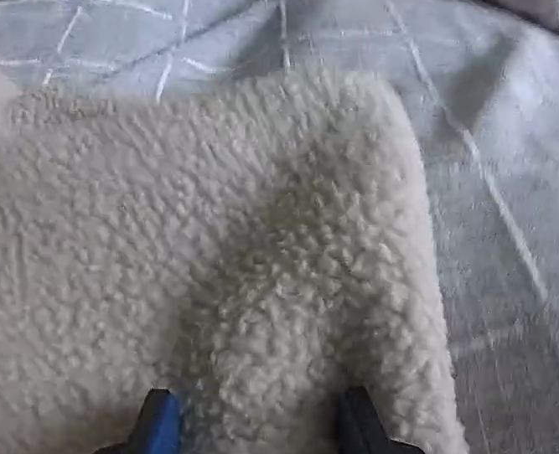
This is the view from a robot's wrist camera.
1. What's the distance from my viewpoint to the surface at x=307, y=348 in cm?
Roughly 11.1 centimetres.
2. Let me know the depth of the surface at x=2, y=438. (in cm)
Roughly 9.9 centimetres.
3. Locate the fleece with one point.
x=7, y=270
